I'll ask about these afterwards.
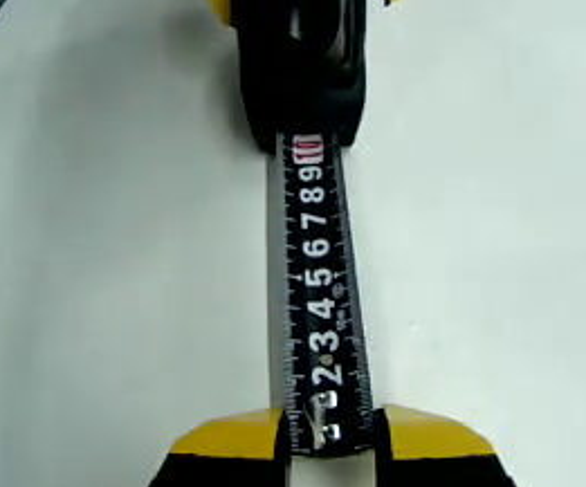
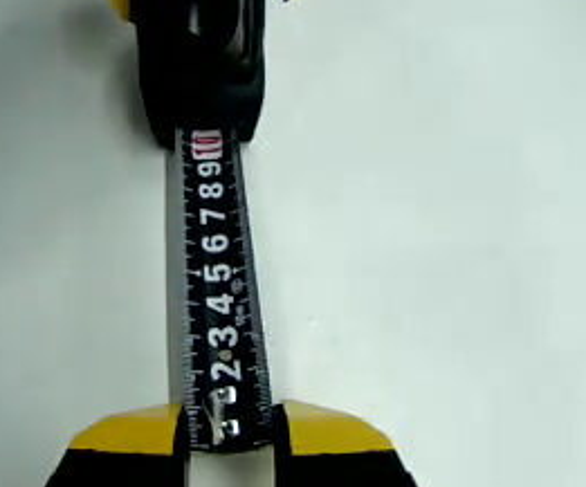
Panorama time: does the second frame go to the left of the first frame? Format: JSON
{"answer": "no"}

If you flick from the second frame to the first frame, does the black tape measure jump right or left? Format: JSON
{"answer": "right"}

